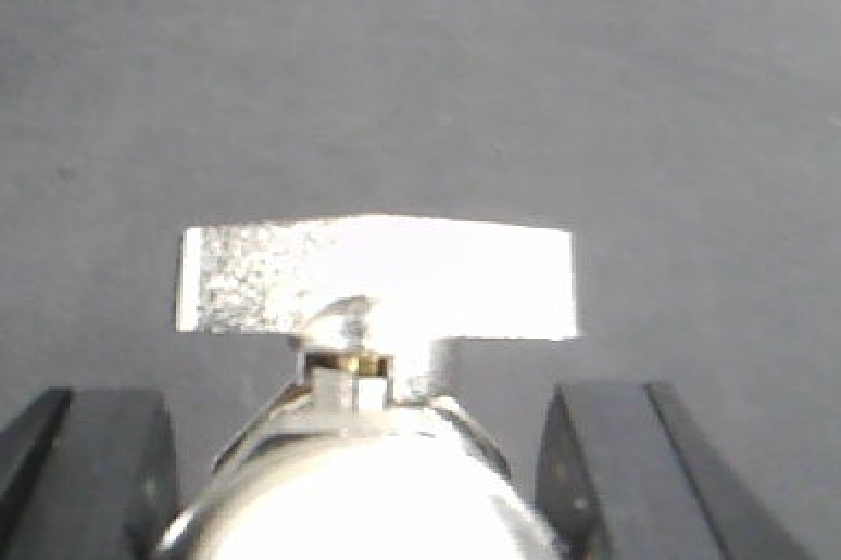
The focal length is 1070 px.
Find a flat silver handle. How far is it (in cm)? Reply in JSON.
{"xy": [377, 281], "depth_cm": 12.2}
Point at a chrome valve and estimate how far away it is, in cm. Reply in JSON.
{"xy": [361, 508], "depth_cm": 9.5}
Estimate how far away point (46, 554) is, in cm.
8.6
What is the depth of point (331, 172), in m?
0.571
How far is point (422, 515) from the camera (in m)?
0.094
